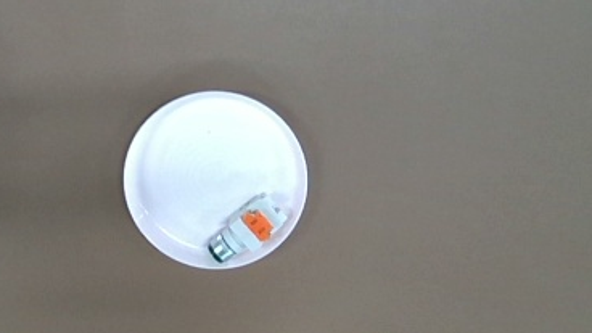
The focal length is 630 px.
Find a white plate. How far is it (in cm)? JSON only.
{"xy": [214, 150], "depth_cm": 62.8}
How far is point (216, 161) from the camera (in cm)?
63.1
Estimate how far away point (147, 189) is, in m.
0.635
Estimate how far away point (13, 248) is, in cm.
66.0
